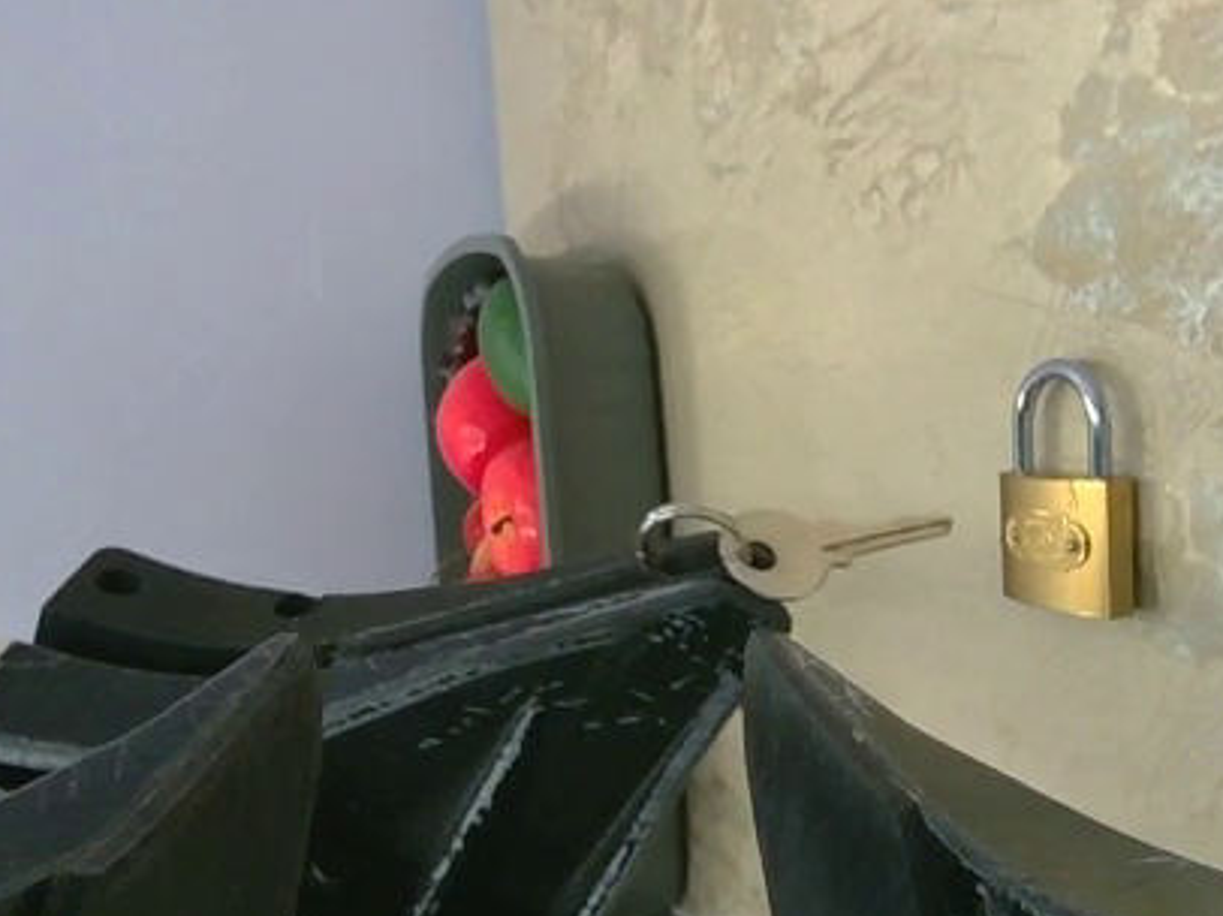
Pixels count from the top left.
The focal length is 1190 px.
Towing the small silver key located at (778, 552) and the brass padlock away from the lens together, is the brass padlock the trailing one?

no

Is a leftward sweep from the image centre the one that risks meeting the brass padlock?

no

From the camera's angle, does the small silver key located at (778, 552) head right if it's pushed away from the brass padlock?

no

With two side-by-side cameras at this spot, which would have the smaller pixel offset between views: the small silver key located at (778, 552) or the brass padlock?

the brass padlock

